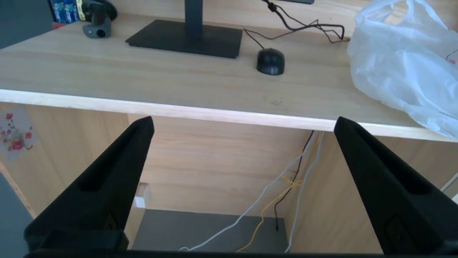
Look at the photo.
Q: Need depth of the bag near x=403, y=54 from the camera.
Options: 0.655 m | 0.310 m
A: 0.310 m
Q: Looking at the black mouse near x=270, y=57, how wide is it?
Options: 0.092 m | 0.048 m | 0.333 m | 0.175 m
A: 0.048 m
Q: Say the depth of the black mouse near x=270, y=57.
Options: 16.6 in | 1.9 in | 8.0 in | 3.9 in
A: 16.6 in
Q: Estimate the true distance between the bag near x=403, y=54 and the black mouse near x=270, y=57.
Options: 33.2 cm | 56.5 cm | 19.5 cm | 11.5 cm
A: 19.5 cm
